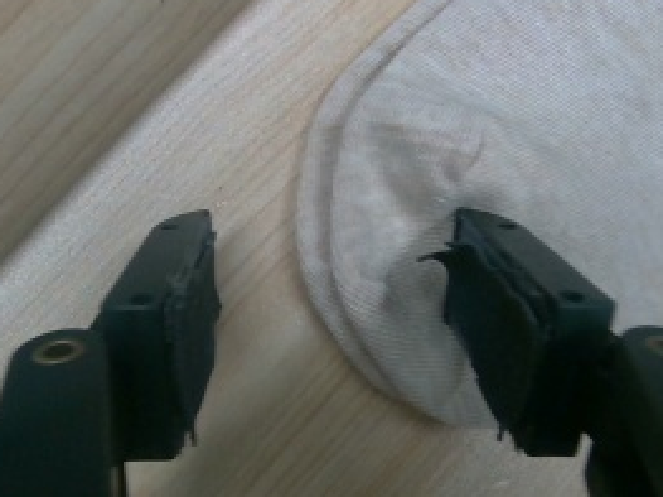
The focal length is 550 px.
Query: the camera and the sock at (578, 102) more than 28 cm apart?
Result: nope
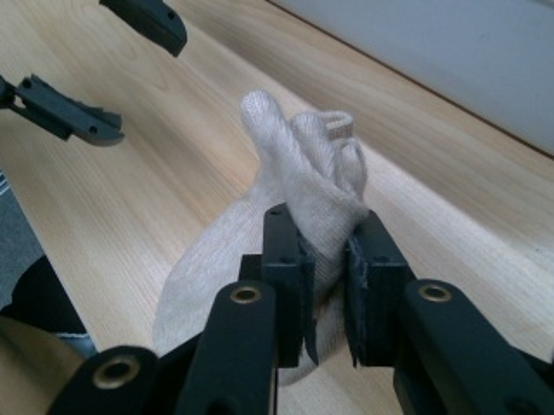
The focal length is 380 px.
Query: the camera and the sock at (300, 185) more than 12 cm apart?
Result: nope
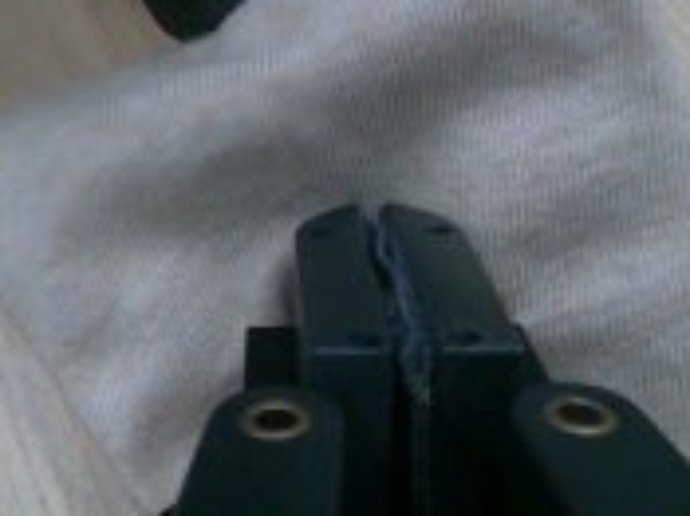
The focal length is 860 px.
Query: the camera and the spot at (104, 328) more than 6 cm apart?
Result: yep
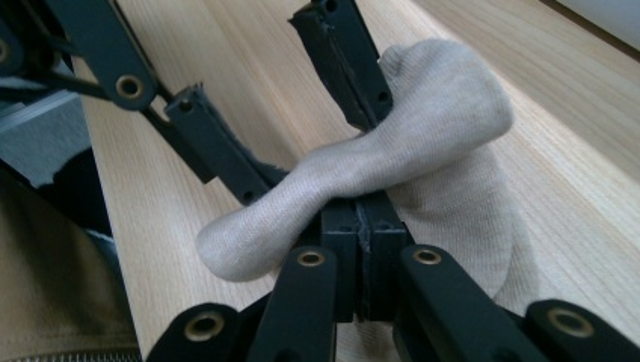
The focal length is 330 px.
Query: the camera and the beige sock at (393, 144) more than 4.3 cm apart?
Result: yep
